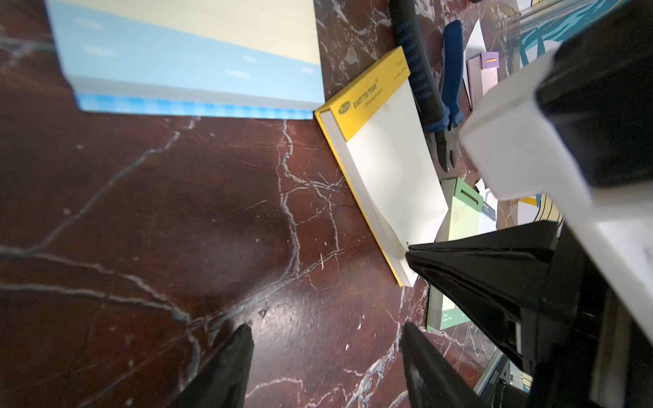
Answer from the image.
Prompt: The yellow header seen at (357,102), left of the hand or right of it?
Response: For the yellow header seen at (357,102), it's right.

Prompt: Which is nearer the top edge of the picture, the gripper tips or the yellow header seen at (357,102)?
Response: The yellow header seen at (357,102) is closer to the top edge than the gripper tips.

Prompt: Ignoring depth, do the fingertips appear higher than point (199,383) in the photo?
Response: Yes.

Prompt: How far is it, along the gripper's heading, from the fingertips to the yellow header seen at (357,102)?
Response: Approx. 83 mm.

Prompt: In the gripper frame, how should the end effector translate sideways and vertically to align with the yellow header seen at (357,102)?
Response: Move 19 mm right and 77 mm up.

